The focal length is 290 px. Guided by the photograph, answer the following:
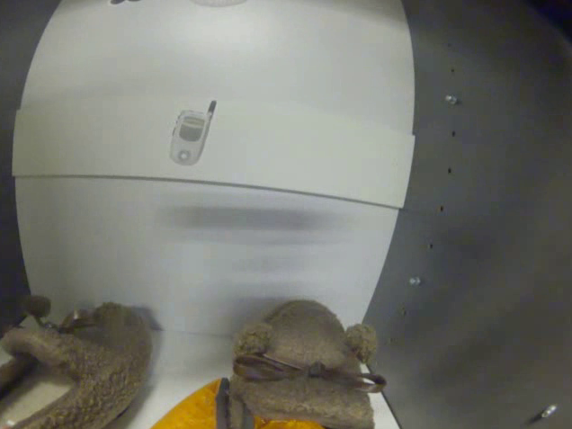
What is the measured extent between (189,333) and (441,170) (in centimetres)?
26.6

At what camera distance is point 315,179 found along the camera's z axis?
0.223m

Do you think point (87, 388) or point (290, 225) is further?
point (290, 225)

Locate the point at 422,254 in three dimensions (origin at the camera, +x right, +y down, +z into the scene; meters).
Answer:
(0.103, 0.029, 0.203)

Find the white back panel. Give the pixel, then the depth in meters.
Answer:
(214, 198), 0.215 meters

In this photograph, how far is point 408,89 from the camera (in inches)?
8.72

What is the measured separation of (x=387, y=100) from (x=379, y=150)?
5.3cm

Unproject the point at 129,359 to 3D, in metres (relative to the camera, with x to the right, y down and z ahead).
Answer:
(-0.095, 0.100, 0.142)

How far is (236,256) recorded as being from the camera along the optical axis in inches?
9.01

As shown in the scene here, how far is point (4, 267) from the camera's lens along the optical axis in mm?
165

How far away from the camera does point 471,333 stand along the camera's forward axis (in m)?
0.134

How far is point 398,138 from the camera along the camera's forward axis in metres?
0.226

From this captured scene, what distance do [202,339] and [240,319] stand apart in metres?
0.042

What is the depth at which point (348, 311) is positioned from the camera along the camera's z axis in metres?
0.260

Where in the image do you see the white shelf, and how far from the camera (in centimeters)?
[183,369], 19.2 centimeters

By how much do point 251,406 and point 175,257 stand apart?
0.157m

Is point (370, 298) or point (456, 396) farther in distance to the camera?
point (370, 298)

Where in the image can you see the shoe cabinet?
[511, 225]

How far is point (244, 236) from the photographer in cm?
22.6

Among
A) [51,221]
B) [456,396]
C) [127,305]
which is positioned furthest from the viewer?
[127,305]
